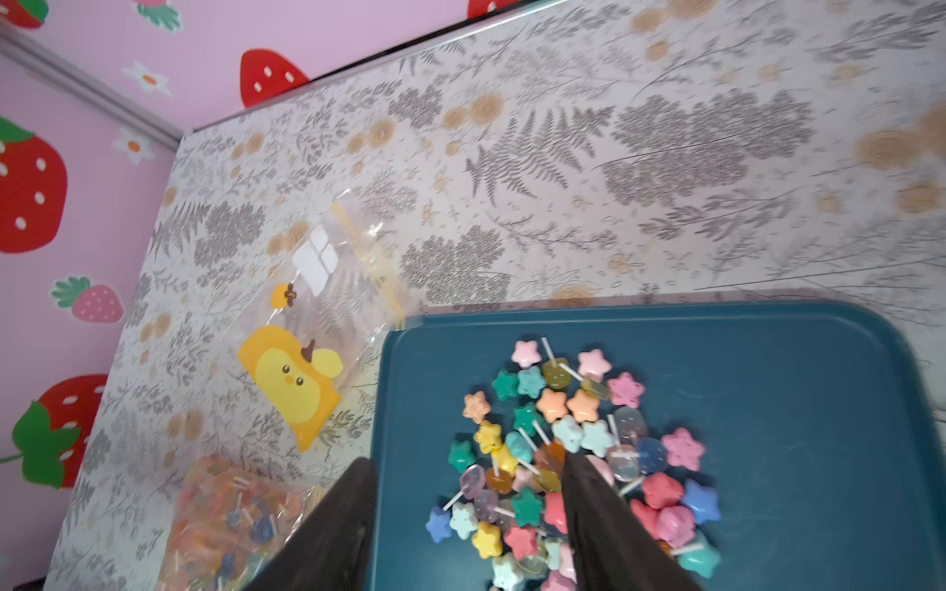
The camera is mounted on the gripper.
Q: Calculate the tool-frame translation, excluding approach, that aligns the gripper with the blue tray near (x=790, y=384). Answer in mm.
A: Right: 213 millimeters / down: 63 millimeters.
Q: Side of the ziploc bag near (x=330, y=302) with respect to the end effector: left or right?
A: Left.
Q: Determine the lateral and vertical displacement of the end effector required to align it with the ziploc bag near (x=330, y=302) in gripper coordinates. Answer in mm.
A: Left: 168 millimeters / down: 104 millimeters.
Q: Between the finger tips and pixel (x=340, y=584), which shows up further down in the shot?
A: Pixel (x=340, y=584).
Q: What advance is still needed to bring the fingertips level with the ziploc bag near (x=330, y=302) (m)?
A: Approximately 0.287 meters.
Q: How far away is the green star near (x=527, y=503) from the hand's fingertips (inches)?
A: Approximately 6.9 inches.
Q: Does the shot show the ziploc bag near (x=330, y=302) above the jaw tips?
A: Yes.
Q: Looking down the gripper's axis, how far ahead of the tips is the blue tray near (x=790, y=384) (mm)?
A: Approximately 109 millimeters.
